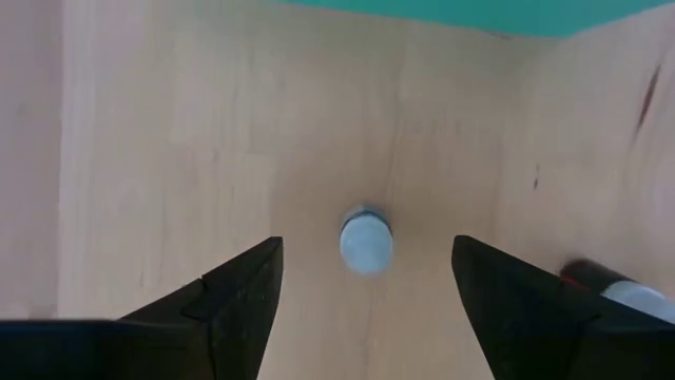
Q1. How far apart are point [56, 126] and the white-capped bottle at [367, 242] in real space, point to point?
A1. Just about 140 millimeters.

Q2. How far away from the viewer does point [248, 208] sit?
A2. Roughly 143 millimeters from the viewpoint.

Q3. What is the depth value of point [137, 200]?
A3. Approximately 145 millimeters.

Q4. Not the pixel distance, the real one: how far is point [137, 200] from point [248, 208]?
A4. Close to 48 millimeters.

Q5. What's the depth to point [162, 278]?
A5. About 148 millimeters from the camera.

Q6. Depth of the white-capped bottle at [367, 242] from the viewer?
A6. The camera is 112 millimeters from the white-capped bottle at [367, 242].

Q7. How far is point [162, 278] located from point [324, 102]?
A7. Around 102 millimeters.

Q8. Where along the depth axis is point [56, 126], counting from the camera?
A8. Looks like 143 millimeters.

